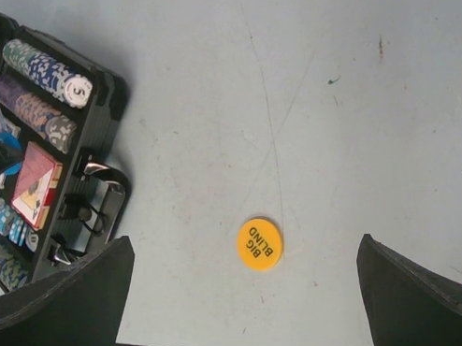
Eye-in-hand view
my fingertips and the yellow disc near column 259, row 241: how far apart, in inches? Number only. 9.6
